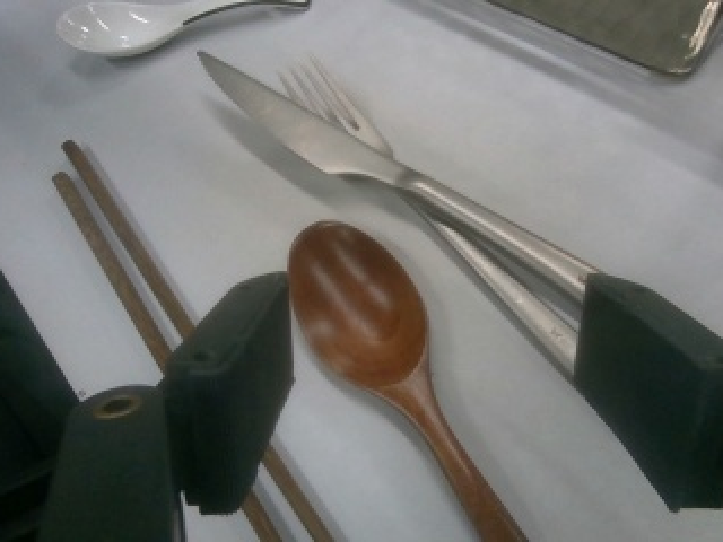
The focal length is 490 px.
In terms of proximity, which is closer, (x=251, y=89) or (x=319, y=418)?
(x=319, y=418)

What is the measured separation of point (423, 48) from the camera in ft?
0.777

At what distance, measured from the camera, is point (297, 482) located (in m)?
0.160

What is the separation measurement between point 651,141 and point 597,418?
11.3cm

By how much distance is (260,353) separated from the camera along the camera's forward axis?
82 mm

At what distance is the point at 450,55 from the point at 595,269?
0.128 m

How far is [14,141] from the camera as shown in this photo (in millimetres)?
270

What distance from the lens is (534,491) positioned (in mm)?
144

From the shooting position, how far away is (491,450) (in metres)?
0.151

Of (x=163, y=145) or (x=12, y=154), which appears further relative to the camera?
(x=12, y=154)

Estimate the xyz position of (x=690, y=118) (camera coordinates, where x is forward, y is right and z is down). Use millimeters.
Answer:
(187, 131, -61)

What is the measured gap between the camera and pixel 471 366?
16.4cm

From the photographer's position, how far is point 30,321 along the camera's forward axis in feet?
0.706

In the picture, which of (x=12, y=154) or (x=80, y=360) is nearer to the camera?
(x=80, y=360)

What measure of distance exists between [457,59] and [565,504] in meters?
0.190

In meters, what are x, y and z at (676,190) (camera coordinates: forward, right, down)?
(0.175, 0.117, -0.030)

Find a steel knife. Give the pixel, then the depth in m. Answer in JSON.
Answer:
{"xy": [321, 136], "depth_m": 0.202}

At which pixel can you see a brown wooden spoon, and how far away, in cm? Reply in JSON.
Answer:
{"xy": [364, 301], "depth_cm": 16.7}

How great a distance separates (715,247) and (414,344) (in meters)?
0.110
